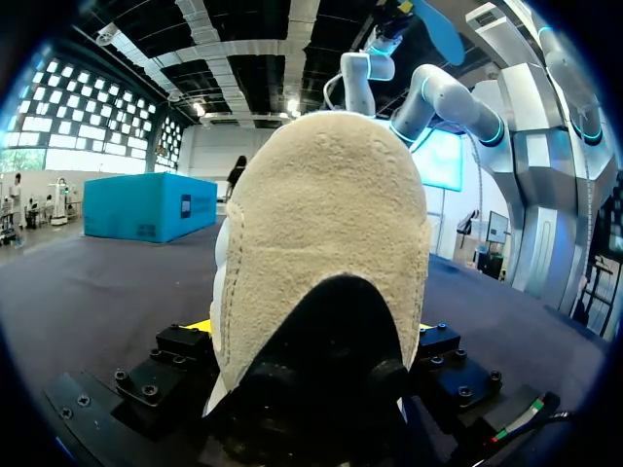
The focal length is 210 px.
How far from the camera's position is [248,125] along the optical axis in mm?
5846

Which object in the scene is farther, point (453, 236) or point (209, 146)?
point (209, 146)

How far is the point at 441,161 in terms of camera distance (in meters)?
1.655

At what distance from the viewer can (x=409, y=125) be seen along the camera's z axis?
495 mm

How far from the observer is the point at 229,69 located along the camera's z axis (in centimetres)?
321.4

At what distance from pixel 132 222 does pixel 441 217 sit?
3.468 m

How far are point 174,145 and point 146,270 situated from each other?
7.310 m

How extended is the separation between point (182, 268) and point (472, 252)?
9.967ft

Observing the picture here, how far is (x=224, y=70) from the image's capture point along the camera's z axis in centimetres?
323.9

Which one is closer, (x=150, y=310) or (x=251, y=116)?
(x=150, y=310)

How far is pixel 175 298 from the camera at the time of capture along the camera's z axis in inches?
6.31

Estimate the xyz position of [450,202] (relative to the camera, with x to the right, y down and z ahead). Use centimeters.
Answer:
(229.3, -58.0, 276.3)

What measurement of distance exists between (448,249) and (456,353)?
3.530m

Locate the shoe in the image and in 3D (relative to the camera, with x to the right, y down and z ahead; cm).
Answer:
(327, 254), at (0.5, 0.4, 5.3)

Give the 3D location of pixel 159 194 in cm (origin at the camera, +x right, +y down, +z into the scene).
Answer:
(-28.2, -8.3, 30.4)

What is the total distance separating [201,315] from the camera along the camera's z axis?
0.475 feet

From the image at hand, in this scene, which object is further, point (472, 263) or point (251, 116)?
point (251, 116)

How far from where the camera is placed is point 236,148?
5857 mm
